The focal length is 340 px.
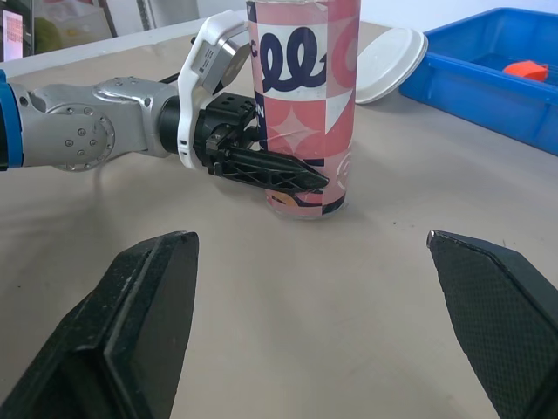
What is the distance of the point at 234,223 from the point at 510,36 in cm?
48.6

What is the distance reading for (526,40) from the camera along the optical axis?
45.7cm

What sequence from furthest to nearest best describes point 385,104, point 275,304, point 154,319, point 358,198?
1. point 385,104
2. point 358,198
3. point 275,304
4. point 154,319

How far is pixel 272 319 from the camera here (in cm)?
19.1

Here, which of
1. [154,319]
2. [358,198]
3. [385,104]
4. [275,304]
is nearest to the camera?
[154,319]

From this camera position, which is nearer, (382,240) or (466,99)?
(382,240)

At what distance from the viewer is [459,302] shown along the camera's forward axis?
0.085 meters

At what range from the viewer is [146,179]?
0.308 m

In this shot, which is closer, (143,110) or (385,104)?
(143,110)

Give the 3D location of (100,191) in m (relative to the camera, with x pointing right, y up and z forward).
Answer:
(-0.158, 0.016, 0.297)

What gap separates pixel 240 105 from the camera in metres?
0.249

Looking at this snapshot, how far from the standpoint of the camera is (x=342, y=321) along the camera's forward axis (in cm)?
18.9

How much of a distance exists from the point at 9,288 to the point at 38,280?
0.67 inches

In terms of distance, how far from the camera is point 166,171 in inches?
12.49

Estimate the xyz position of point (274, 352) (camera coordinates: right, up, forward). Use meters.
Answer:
(-0.004, -0.074, 0.176)

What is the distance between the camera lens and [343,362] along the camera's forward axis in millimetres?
170

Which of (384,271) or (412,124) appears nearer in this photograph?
(384,271)

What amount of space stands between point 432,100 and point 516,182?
146mm

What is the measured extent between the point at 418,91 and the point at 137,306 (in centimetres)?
40.9

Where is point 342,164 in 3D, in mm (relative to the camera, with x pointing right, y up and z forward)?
(42, 31, 232)

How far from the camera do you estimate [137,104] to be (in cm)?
25.4

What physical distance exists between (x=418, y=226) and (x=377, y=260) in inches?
1.88

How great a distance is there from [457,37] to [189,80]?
14.96 inches
